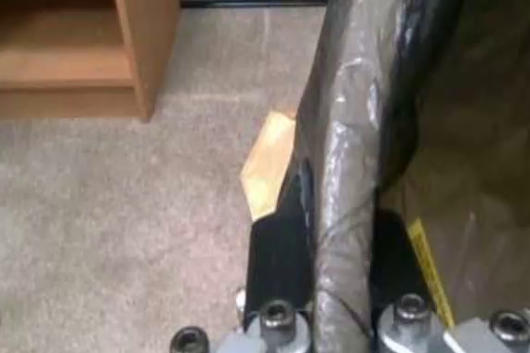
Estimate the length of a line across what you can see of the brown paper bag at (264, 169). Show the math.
True size ≈ 15.6 cm
Opposite edges: (250, 216), (282, 111)
Apparent size = √((282 − 250)² + (216 − 111)²) = 110 px
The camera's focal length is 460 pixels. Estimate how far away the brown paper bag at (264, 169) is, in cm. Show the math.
Distance = focal length × true size ÷ apparent size = 460 × 15.6 ÷ 110 = 65.2 cm
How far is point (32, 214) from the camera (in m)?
0.698
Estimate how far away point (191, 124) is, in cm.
80.2
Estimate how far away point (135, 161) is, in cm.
75.6
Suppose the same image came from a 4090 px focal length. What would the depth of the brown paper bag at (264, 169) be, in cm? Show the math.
Distance = focal length × true size ÷ apparent size = 4090 × 15.6 ÷ 110 = 580.0 cm
